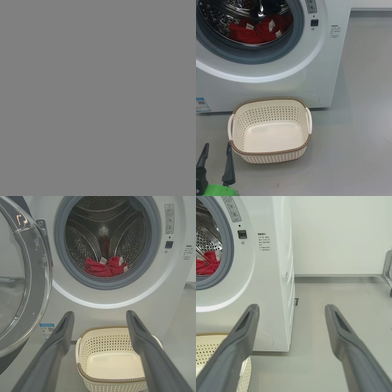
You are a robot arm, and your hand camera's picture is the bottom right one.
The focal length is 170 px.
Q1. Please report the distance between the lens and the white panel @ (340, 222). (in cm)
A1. It's about 96.9cm away.

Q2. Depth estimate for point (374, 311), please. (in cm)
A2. It's about 91.2cm away.

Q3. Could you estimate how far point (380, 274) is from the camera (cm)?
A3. 112.0cm, roughly.

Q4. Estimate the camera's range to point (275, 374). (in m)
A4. 0.586m or so.

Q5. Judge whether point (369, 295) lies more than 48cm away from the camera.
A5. Yes

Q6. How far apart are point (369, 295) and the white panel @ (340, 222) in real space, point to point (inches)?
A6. Approximately 18.1in.

